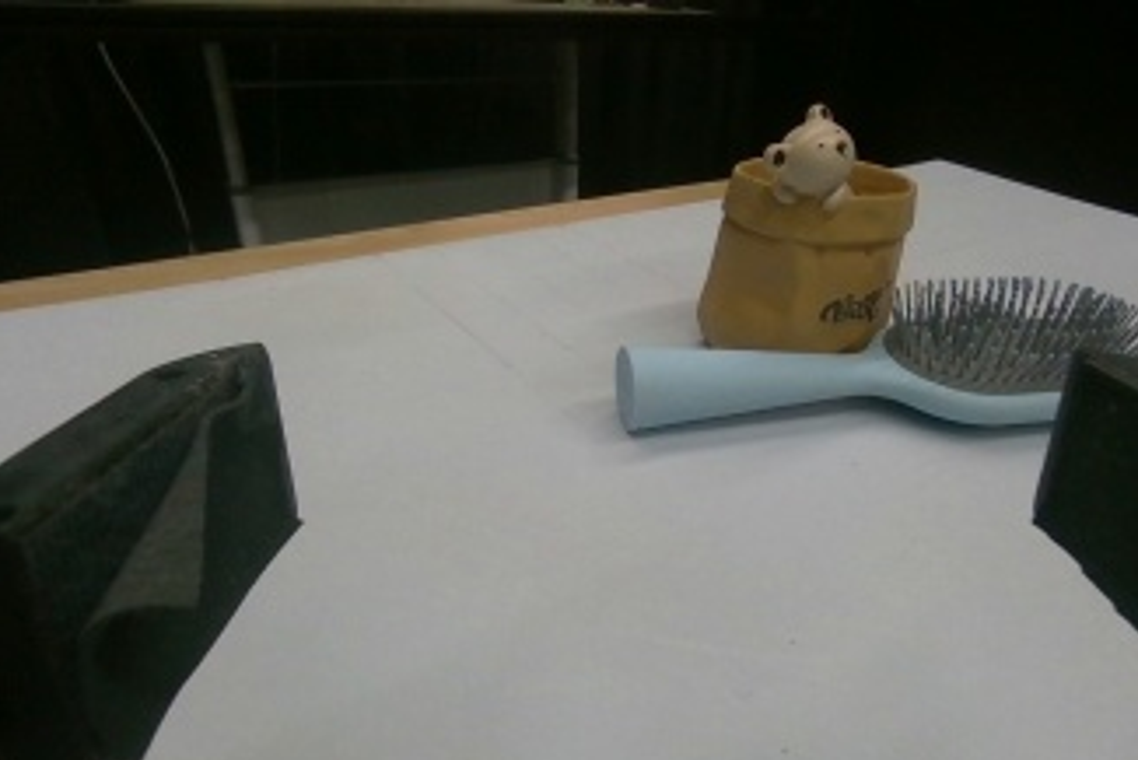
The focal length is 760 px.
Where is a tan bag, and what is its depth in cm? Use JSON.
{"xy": [800, 288], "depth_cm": 29.5}
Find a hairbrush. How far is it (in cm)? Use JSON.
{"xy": [968, 355], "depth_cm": 29.4}
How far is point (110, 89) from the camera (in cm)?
135.0
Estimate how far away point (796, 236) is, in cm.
28.7
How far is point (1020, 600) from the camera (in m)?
0.22
